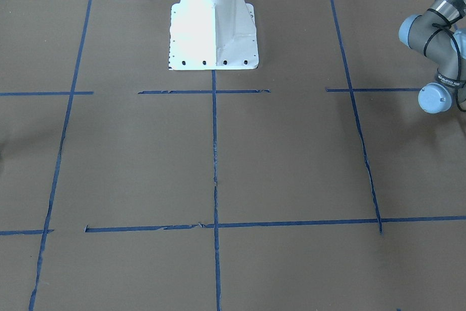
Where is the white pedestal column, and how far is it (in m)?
(206, 35), 0.995 m
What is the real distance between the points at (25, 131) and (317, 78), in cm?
82.3
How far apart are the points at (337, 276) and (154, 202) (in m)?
0.468
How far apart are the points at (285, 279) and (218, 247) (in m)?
0.170
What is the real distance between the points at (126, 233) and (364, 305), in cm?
56.8
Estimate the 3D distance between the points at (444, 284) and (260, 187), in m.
0.482
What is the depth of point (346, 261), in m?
0.812
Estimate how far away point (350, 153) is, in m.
0.931
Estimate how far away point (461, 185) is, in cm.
91.3
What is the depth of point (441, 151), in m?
0.951
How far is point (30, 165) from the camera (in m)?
0.881
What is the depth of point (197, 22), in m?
0.979
